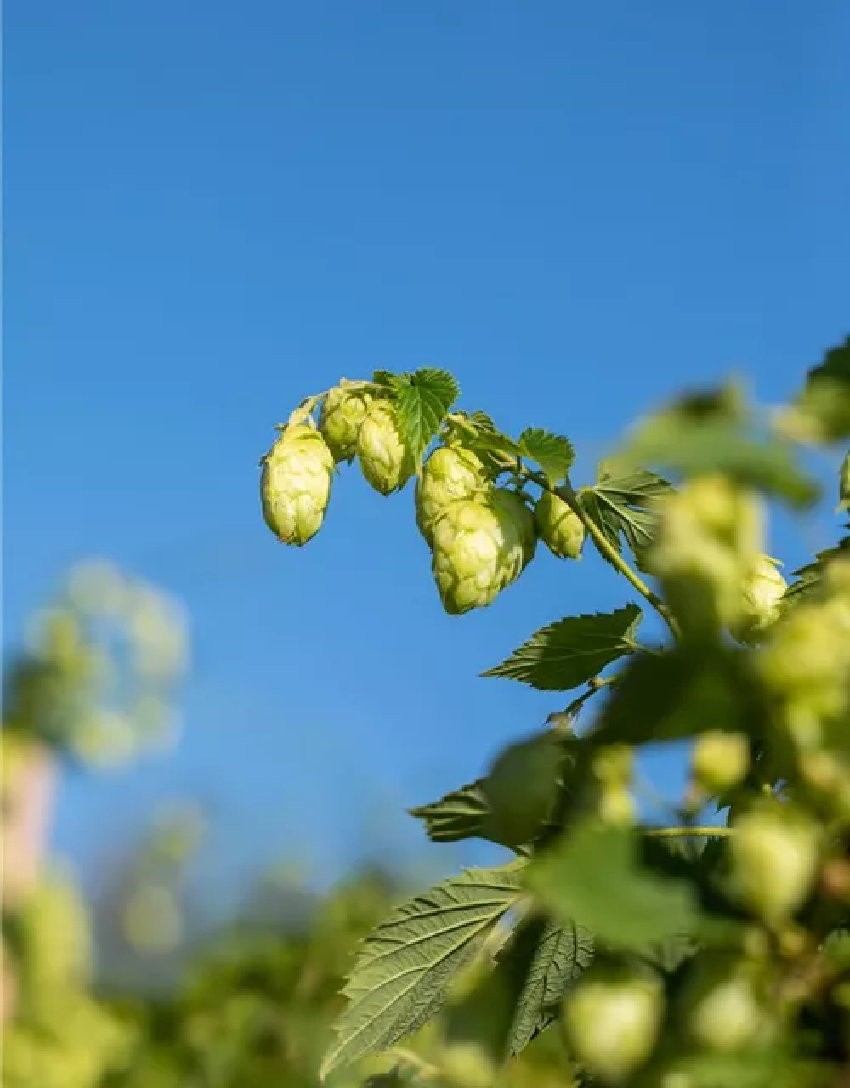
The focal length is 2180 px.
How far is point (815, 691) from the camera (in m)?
0.358
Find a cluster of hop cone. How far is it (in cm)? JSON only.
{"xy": [446, 493], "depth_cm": 59.8}
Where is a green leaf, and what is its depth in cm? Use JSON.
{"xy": [419, 959], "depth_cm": 51.7}
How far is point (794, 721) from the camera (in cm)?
35.9
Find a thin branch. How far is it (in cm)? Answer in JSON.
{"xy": [604, 544], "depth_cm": 56.8}
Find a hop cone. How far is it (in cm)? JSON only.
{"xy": [481, 549], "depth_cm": 57.3}
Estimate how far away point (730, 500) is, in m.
0.361
